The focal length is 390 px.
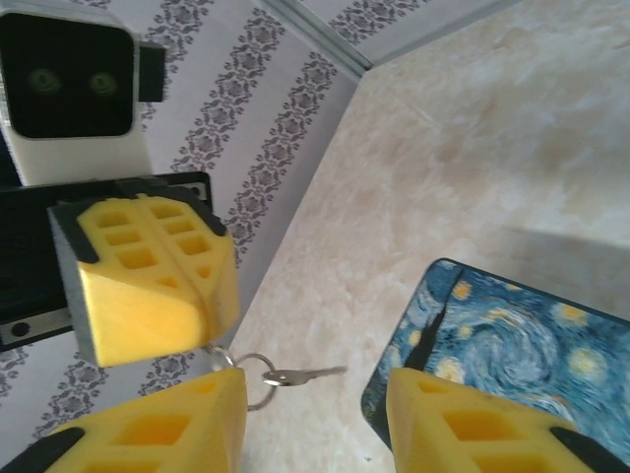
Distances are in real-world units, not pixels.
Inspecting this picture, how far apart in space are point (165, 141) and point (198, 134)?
0.195ft

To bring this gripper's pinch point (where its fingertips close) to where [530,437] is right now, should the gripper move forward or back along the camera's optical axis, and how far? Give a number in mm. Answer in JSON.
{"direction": "back", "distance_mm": 32}

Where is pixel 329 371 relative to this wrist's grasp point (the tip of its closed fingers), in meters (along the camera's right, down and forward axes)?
(0.015, 0.115, 0.349)

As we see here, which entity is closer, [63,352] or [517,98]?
[517,98]

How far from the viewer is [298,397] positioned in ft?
1.583

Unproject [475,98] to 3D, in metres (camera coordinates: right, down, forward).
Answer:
(0.187, -0.166, 0.447)

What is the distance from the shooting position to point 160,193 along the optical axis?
15.5 centimetres

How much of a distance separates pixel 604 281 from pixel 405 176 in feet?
0.921

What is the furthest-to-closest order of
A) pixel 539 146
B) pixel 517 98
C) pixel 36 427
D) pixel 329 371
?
pixel 36 427
pixel 329 371
pixel 517 98
pixel 539 146

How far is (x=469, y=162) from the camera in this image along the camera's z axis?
0.412 meters

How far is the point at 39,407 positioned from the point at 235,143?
589mm

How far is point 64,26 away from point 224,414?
0.135 m

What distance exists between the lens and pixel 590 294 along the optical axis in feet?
0.845

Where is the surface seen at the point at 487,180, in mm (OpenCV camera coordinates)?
(169, -59, 377)

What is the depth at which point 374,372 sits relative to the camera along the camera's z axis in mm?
286

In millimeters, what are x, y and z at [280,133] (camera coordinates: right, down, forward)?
(-71, -217, 784)

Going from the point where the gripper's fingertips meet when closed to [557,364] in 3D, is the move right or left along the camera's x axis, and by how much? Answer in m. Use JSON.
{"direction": "right", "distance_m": 0.117}

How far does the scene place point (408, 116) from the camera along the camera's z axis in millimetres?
559

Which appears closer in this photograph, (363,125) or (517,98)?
(517,98)

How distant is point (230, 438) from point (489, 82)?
0.474 m

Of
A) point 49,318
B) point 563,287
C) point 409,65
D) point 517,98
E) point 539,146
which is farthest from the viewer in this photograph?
point 409,65

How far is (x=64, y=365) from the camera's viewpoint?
0.680 m

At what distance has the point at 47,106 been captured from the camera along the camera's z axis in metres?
0.139

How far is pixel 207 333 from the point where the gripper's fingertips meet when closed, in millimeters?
39

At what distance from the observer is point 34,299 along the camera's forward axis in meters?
0.152

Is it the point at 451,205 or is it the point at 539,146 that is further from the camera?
the point at 451,205

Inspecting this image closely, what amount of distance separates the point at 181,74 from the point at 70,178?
613mm
